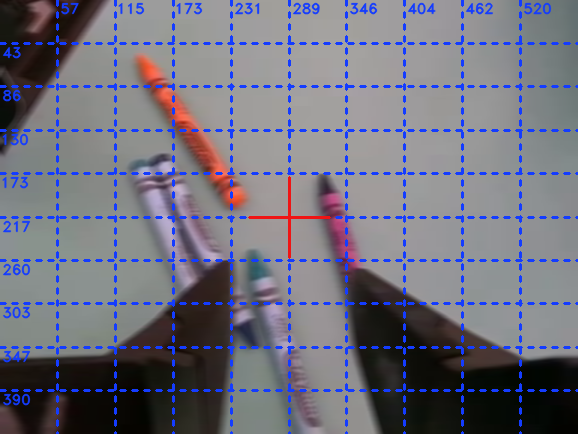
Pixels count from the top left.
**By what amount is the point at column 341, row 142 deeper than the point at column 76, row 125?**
The point at column 341, row 142 is more remote from the camera than the point at column 76, row 125 by 4.4cm.

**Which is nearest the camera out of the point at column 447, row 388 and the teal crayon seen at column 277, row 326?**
Of the teal crayon seen at column 277, row 326 and the point at column 447, row 388, the one nearer the lens is the point at column 447, row 388.

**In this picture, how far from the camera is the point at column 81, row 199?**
The point at column 81, row 199 has a depth from the camera of 15.8cm.

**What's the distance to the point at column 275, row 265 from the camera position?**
The point at column 275, row 265 lies at roughly 17.5cm from the camera.

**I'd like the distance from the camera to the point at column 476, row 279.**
From the lens, the point at column 476, row 279 is about 20.6cm away.

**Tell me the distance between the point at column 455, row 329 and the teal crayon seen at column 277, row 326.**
A straight line from the point at column 455, row 329 to the teal crayon seen at column 277, row 326 would be 9.2cm long.

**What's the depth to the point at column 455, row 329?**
In this image, the depth of the point at column 455, row 329 is roughly 7.6cm.

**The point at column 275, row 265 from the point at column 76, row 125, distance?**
The point at column 275, row 265 and the point at column 76, row 125 are 11.0cm apart.

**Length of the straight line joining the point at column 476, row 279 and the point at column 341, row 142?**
A straight line from the point at column 476, row 279 to the point at column 341, row 142 would be 9.8cm long.

